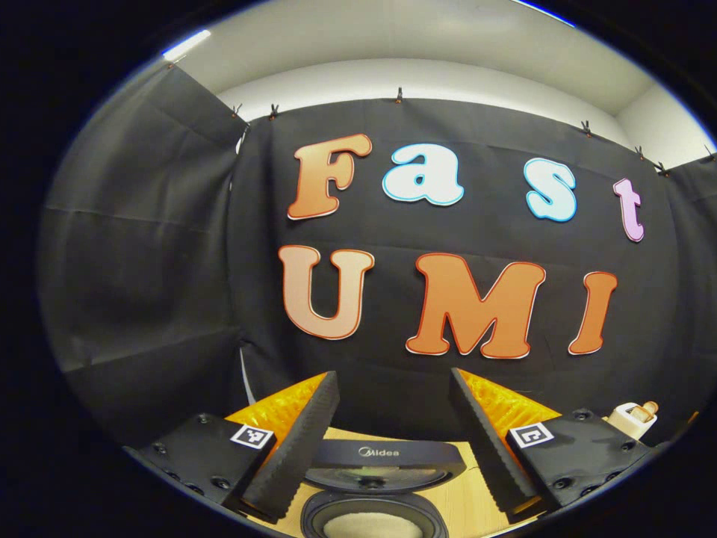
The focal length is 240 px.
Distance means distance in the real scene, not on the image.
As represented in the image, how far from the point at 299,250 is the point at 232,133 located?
70.2 cm

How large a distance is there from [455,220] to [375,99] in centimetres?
62.5

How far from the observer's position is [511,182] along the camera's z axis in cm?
53.3

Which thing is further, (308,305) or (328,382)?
(308,305)

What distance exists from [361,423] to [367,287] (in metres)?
0.535

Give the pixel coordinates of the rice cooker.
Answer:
[375, 486]

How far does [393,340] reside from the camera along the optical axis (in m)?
0.628

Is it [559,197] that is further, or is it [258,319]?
[258,319]

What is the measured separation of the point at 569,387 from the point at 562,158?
82.5cm

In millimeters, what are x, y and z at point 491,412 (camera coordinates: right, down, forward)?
(59, 77, 79)

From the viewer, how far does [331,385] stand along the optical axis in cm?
13.4

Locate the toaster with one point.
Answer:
[632,418]

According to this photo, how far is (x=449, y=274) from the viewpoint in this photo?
579 millimetres

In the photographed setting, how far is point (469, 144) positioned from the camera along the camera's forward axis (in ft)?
1.904

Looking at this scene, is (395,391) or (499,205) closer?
(499,205)

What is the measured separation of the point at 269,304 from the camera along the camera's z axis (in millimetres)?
809

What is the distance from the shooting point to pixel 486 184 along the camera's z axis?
0.562 m

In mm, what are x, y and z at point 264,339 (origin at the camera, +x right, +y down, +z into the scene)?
(-361, 297, 821)

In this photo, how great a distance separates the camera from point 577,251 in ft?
1.485
